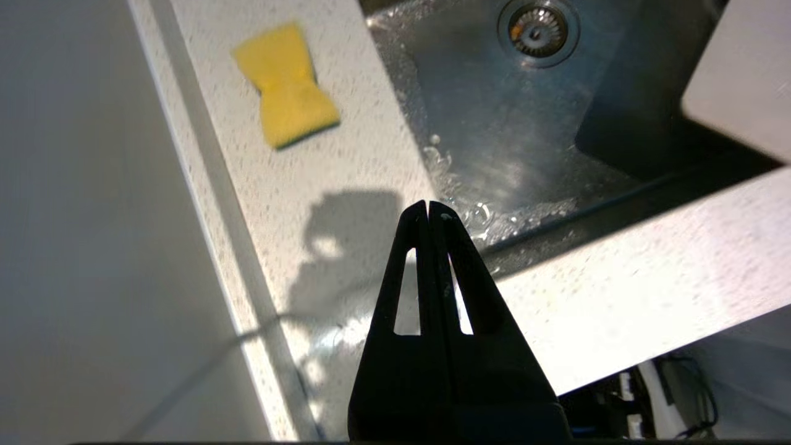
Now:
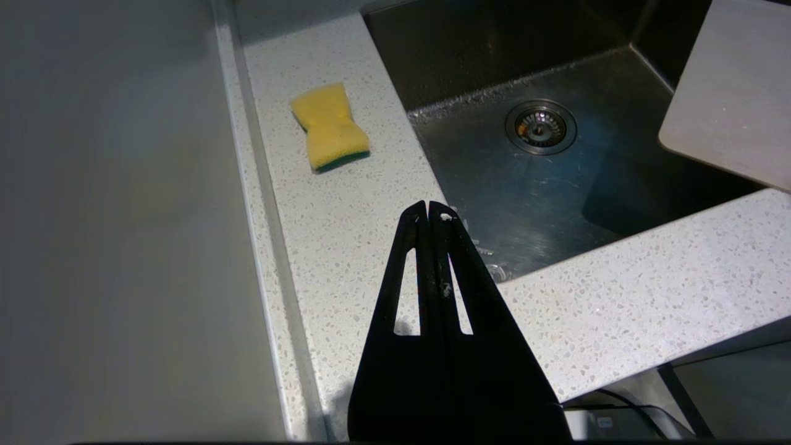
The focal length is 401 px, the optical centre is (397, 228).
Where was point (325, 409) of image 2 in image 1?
[319, 418]
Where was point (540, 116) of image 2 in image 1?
[538, 14]
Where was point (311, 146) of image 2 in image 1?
[267, 118]
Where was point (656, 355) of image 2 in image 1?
[641, 354]
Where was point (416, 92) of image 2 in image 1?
out of view
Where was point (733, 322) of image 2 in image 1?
[719, 320]
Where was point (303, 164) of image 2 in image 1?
[260, 137]
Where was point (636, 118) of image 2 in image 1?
[652, 17]
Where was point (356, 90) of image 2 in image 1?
[315, 22]
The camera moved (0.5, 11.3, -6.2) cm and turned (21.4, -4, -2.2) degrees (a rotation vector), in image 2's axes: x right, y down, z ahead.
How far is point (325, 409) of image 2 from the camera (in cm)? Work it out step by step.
In image 1: (319, 418)
Lens distortion: small
Corrected for the turn = (319, 418) rotated by (-21.4, 4, 2.2) degrees = (316, 645)
Shift in y = 645 − 409 = 236 px
Pixels from centre = 645 − 228 = 417 px
Depth = (focal length × move down − pixels from centre × move ahead) ÷ shift = (401 × 11.3 − 417 × (-6.2)) ÷ 236 = (4531.3 − (-2585.4)) ÷ 236 = 7116.7 ÷ 236 = 30.2 cm
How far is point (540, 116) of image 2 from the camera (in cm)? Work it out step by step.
In image 1: (538, 14)
Lens distortion: small
Corrected for the turn = (538, 14) rotated by (-21.4, 4, 2.2) degrees = (557, 183)
Shift in y = 183 − 116 = 67 px
Pixels from centre = 183 − 228 = -45 px
Depth = (focal length × move down − pixels from centre × move ahead) ÷ shift = (401 × 11.3 − (-45) × (-6.2)) ÷ 67 = (4531.3 − 279) ÷ 67 = 4252.3 ÷ 67 = 63.5 cm
